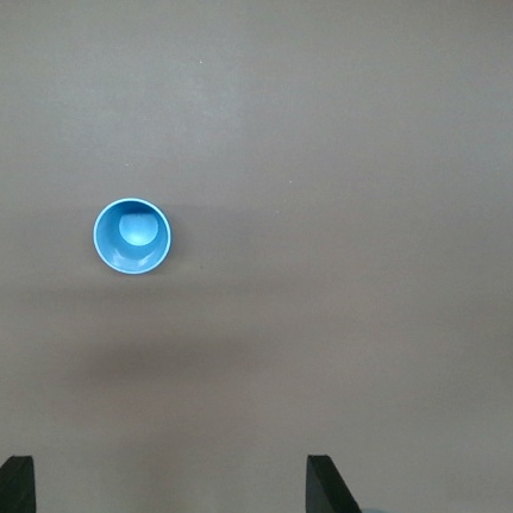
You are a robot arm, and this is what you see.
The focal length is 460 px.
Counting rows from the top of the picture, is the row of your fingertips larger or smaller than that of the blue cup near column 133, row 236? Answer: larger
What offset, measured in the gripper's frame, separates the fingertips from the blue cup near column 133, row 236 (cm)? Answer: left 7.2 / up 9.3 / forward 40.7
